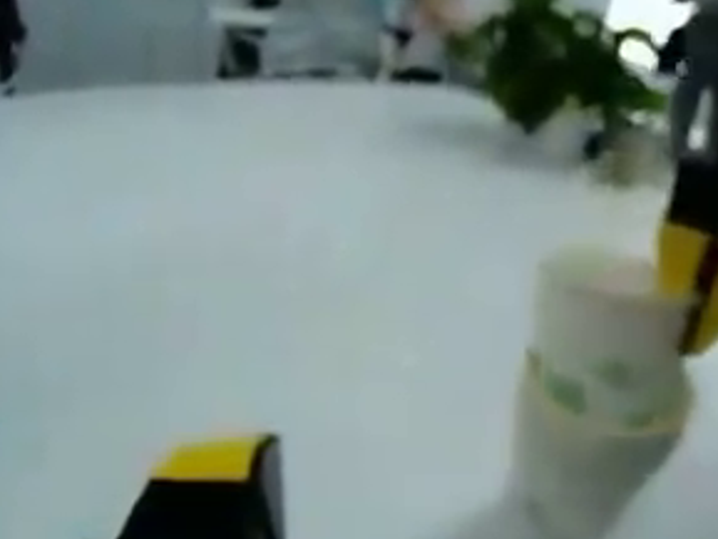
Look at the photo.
Query: Farther one, point (699, 450) or point (110, 152)? Reply in plain English.
Result: Of the two, point (699, 450) and point (110, 152), the farther is point (110, 152).
Query: i need the depth for point (709, 475)
Reply in plain English.
Result: As far as I can tell, point (709, 475) is 10.2 inches from the camera.
Query: Any idea how far point (304, 341) is from point (386, 271)? Reply in plain English.
Result: Measured point to point, point (304, 341) and point (386, 271) are 5.0 inches apart.
Query: When you look at this photo, can you tell me which of the two, point (580, 443) or point (654, 204), is positioned farther away from the camera that took it? Reply in plain English.
Result: Seen from the camera, of point (580, 443) and point (654, 204) the further one is point (654, 204).
Query: Report the depth value at point (304, 341). Reply in plain English.
Result: The estimated depth of point (304, 341) from the camera is 14.6 inches.
